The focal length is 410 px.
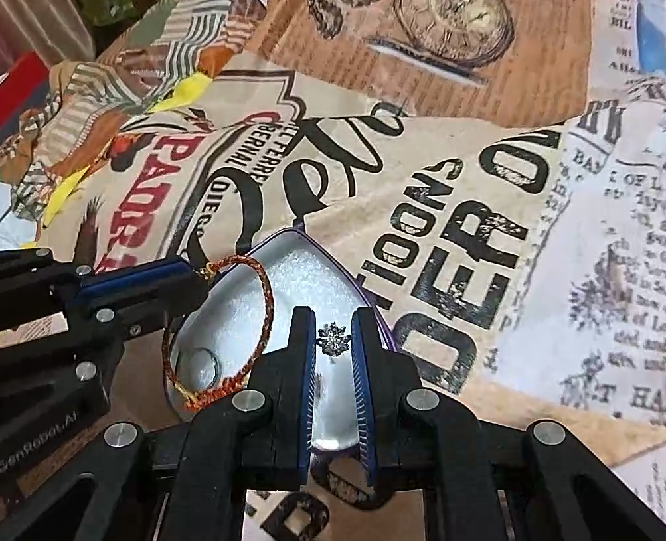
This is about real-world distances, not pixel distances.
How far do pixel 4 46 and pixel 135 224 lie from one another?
1.630m

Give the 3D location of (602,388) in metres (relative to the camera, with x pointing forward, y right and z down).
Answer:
(0.143, 0.115, 0.054)

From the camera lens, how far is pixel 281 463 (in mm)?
70

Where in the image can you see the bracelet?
[266, 296]

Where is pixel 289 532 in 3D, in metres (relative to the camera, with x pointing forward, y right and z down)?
(0.151, -0.018, 0.114)

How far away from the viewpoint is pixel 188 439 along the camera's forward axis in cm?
7.0

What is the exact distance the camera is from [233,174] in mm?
239

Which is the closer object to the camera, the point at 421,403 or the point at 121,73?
the point at 421,403

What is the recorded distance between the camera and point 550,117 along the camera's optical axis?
11.93 inches

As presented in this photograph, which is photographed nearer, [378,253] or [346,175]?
[378,253]

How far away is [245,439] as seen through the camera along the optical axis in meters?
0.075

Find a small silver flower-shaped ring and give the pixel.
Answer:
(334, 337)

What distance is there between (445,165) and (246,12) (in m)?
0.729

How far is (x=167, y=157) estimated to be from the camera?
0.838 feet

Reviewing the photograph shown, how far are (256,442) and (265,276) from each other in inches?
4.49

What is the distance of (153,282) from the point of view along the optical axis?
152 mm

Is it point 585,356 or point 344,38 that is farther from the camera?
point 344,38

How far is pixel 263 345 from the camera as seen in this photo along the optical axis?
16.9 centimetres

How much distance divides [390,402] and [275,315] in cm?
10.3
